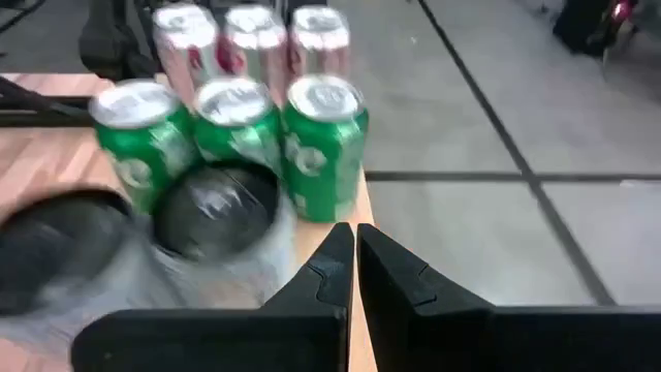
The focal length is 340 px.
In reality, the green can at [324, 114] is 5.9cm wide.
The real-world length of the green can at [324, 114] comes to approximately 12.2cm.
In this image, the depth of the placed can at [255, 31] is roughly 32.0cm.
